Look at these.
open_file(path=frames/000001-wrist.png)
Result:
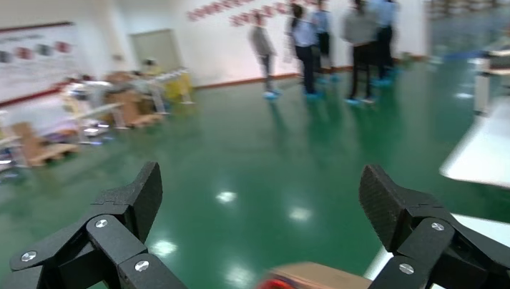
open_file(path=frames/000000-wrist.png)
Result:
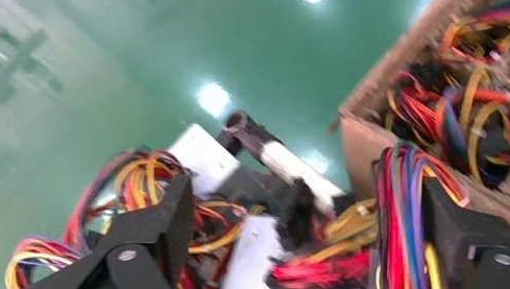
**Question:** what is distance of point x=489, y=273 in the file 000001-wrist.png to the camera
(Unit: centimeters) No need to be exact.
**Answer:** 9 centimetres

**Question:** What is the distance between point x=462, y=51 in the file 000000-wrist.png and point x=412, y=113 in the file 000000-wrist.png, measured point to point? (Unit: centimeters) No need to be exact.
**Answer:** 8 centimetres

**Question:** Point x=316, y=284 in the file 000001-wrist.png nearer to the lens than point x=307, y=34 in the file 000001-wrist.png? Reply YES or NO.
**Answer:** YES

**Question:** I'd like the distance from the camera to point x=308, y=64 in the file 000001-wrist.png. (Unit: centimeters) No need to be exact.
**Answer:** 492 centimetres

